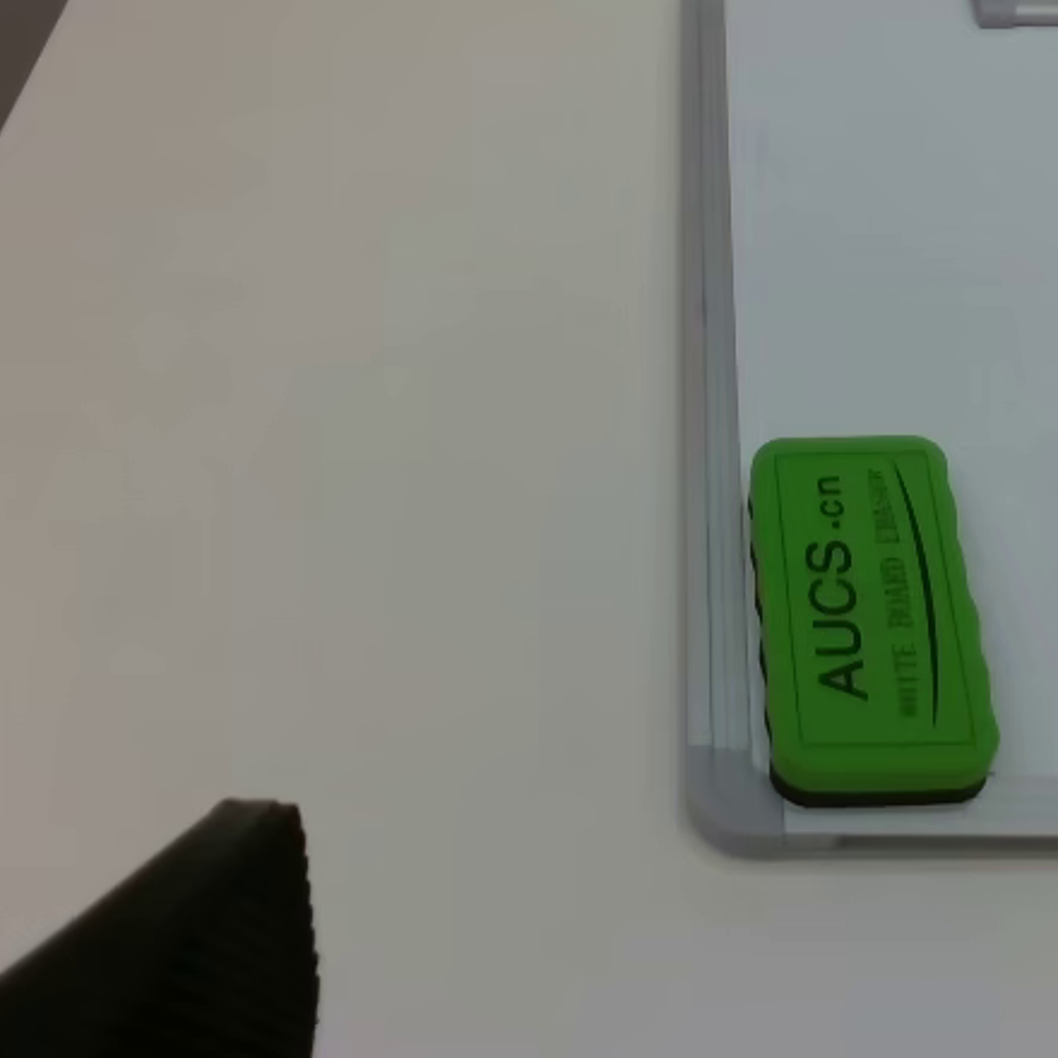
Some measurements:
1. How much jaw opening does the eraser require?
about 5.4 cm
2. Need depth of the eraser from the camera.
about 35.6 cm
